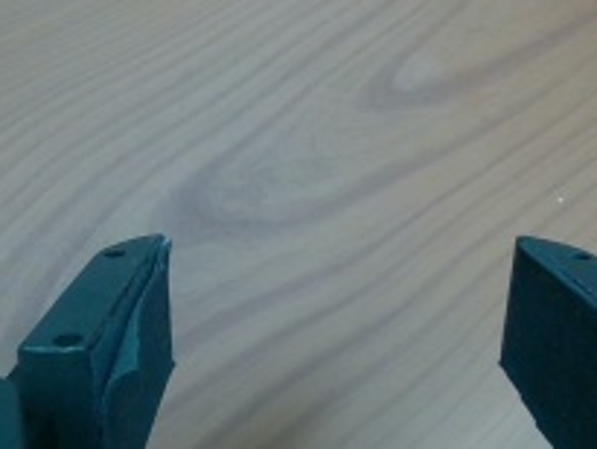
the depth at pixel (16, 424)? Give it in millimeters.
63 millimetres

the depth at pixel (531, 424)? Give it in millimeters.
160 millimetres

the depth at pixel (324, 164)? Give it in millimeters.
182 millimetres

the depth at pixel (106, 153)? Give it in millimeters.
174 millimetres

